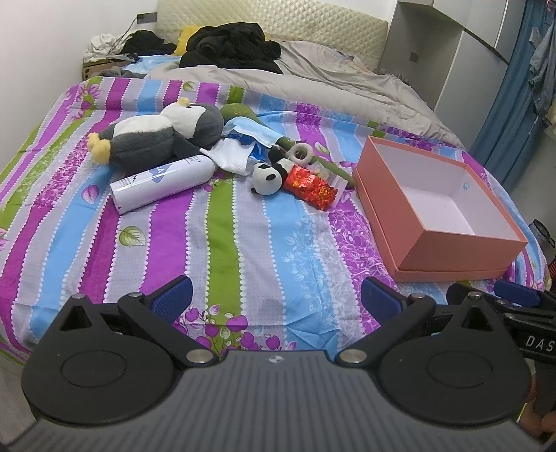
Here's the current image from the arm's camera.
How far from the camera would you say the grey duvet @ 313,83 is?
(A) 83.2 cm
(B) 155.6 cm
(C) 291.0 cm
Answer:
(A)
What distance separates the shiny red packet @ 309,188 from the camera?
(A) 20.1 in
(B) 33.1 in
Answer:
(A)
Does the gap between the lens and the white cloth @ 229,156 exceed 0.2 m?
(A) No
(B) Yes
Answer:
(B)
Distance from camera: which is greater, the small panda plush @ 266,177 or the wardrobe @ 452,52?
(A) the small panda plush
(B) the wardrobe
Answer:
(B)
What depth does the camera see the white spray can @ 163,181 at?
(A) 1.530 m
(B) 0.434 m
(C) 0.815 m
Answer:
(B)
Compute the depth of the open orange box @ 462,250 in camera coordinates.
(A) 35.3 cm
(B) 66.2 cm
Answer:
(A)
